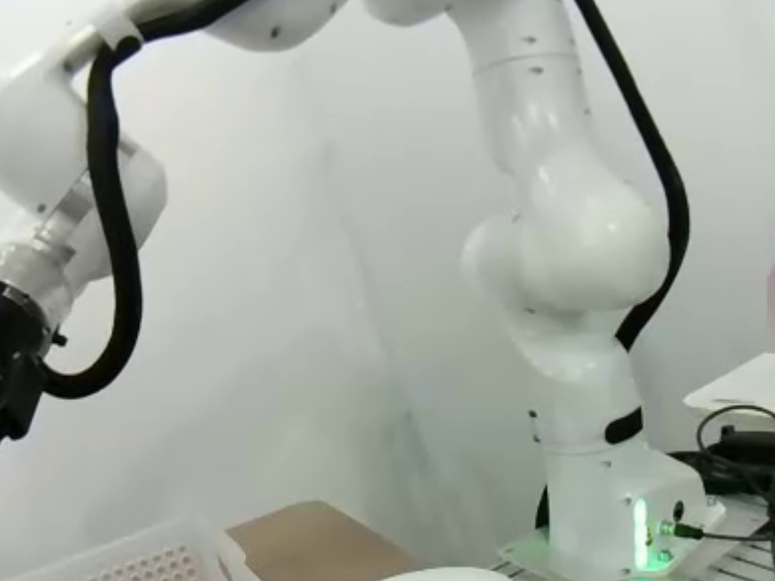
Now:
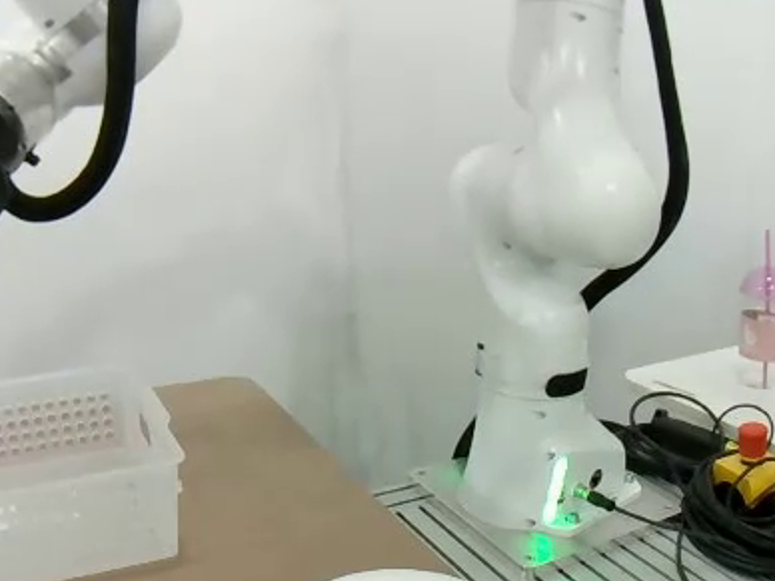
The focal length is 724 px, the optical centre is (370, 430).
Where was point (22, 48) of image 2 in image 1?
[23, 237]
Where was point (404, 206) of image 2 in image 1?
[430, 298]
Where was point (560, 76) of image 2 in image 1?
[534, 133]
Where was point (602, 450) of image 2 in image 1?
[677, 481]
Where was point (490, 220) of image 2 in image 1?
[508, 290]
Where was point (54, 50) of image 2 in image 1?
[53, 233]
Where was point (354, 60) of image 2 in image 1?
[344, 171]
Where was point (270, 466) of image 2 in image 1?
[356, 579]
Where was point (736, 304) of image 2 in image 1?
[768, 300]
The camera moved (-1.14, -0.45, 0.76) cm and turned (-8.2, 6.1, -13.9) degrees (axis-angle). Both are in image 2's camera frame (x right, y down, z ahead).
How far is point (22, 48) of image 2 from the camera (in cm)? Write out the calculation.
Match in image 1: (23, 237)
Lens distortion: too large to triangulate
Depth by eye ≈ 42.8 cm
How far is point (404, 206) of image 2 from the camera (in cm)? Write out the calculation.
Match in image 1: (430, 298)
Lens distortion: too large to triangulate
Depth by eye ≈ 143.1 cm
